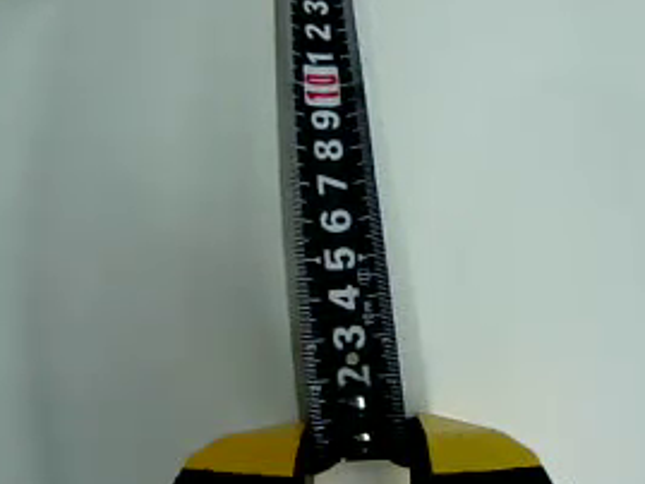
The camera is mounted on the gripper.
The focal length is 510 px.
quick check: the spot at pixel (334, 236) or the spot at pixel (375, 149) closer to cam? The spot at pixel (334, 236) is in front.
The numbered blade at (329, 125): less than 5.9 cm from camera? No.
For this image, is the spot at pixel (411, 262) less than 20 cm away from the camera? Yes.
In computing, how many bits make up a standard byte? Eight
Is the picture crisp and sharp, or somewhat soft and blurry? Somewhat soft and blurry
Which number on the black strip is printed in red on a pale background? 10
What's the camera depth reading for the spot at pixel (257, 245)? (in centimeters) Roughly 14.5 cm.
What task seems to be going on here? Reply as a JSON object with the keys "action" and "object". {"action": "holding or handling", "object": "measuring tape"}
